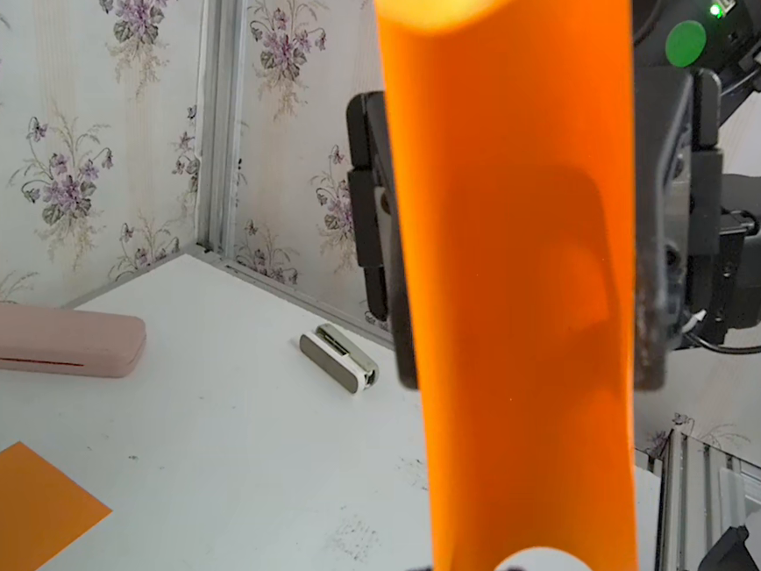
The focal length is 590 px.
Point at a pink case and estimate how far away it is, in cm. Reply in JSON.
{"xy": [20, 338], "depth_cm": 60.2}
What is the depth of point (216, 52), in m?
0.812
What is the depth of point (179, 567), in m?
0.479
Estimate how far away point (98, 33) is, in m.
0.661
